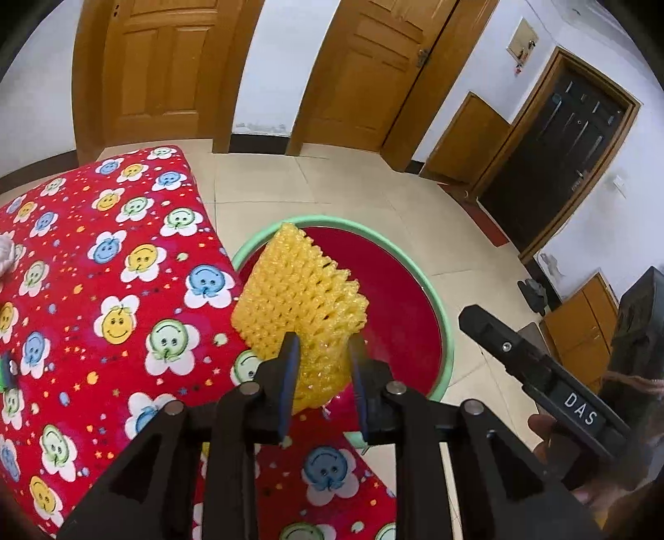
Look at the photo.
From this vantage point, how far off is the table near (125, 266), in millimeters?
Roughly 148 mm

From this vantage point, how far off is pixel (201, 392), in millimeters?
Roughly 122 mm

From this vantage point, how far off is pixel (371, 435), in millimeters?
Roughly 64 mm

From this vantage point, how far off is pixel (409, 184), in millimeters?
Roughly 1767 mm

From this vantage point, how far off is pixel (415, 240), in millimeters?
Roughly 1326 mm

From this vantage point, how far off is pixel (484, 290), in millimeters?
Roughly 1283 mm

